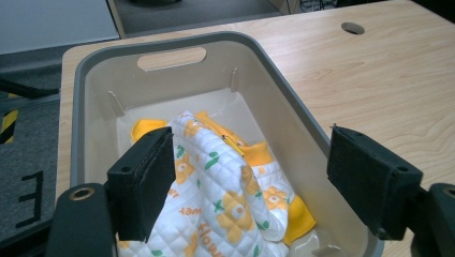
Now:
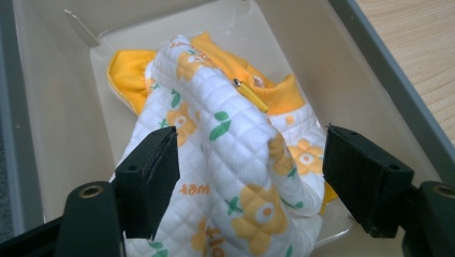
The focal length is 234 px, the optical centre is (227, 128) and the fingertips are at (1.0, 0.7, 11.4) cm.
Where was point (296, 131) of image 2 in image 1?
[267, 180]
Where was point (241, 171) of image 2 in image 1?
[224, 184]
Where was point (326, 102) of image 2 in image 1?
[290, 162]
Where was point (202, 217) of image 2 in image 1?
[194, 231]
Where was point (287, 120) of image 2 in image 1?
[259, 170]
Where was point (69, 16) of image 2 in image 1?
[110, 95]
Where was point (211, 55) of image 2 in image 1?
[208, 124]
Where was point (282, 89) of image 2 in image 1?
[256, 148]
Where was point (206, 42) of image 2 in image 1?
[204, 117]
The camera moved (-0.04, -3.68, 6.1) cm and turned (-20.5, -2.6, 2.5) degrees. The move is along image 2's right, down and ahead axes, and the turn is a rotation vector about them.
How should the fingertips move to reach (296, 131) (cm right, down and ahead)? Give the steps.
Match in image 1: (267, 180)
Lens distortion: small
With the camera's turn undone = (267, 180) rotated by (20.5, 2.6, -2.5) degrees = (278, 93)
Parallax in y = 93 - 131 = -38 px
Pixels from centre = 93 - 128 = -35 px
Depth = (focal length × move down - pixels from centre × move ahead) / parallax = (234 × (-3.68) - (-35) × 6.1) / (-38) = (-861.12 - (-213.5)) / (-38) = -647.62 / (-38) = 17.0 cm
Right of the camera = (x - centre x) × depth / focal length = (296 - 227) × 17.0 / 234 = 5.0 cm
Down from the camera = (y - centre y) × depth / focal length = (131 - 128) × 17.0 / 234 = 0.2 cm
From the fingertips = (right, down, depth) - fingertips = (5.0, 0.2, 17.0) - (1.0, 0.7, 11.4) = (4.0, -0.5, 5.6) cm
Would closing now pinch that exact spot? no
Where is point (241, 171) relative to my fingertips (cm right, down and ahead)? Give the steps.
Match in image 1: (224, 184)
Lens distortion: small
With the camera's turn undone = (224, 184) rotated by (20.5, 2.6, -2.5) degrees = (235, 99)
Parallax in y = 99 - 171 = -72 px
Pixels from centre = 99 - 128 = -29 px
Depth = (focal length × move down - pixels from centre × move ahead) / parallax = (234 × (-3.68) - (-29) × 6.1) / (-72) = (-861.12 - (-176.9)) / (-72) = -684.22 / (-72) = 9.5 cm
Right of the camera = (x - centre x) × depth / focal length = (241 - 227) × 9.5 / 234 = 0.6 cm
Down from the camera = (y - centre y) × depth / focal length = (171 - 128) × 9.5 / 234 = 1.7 cm
From the fingertips = (right, down, depth) - fingertips = (0.6, 1.7, 9.5) - (1.0, 0.7, 11.4) = (-0.4, 1.0, -1.9) cm
Would closing now pinch that exact spot? yes
